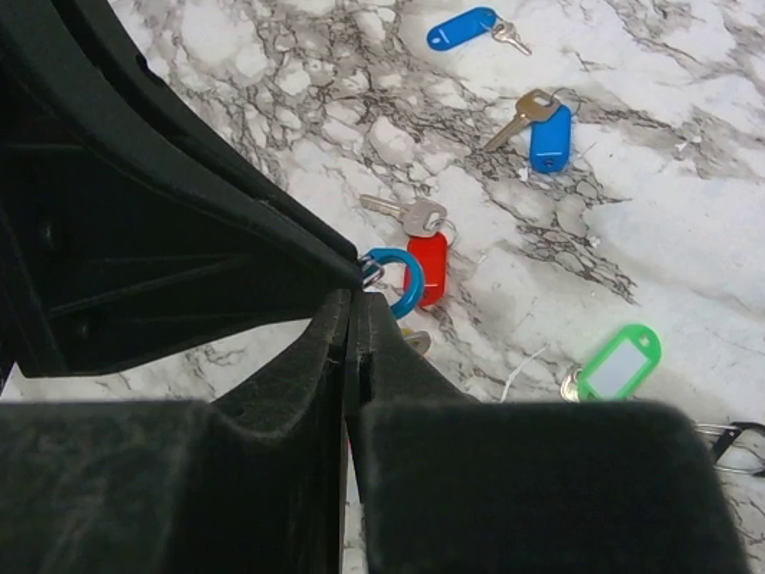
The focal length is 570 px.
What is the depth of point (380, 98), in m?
0.369
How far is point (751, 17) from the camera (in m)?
0.336
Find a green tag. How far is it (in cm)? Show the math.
Pixel: (619, 369)
Edge pixels: (601, 349), (637, 386)
Size in the image = sqrt((637 - 601)^2 + (386 - 349)^2) = 52 px
Actual size ≈ 2.3 cm
Distance = focal length * actual size / size in the image = 570 * 2.3 / 52 = 25.2 cm
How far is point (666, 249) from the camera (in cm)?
28.7
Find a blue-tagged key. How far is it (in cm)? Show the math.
Pixel: (479, 20)
Edge pixels: (427, 43), (494, 14)
Size in the image = sqrt((494 - 427)^2 + (43 - 14)^2) = 73 px
Actual size ≈ 4.8 cm
Distance = focal length * actual size / size in the image = 570 * 4.8 / 73 = 37.5 cm
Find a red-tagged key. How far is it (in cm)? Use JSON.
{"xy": [430, 251], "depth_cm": 30.8}
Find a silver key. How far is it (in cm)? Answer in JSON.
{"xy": [422, 217], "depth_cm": 32.2}
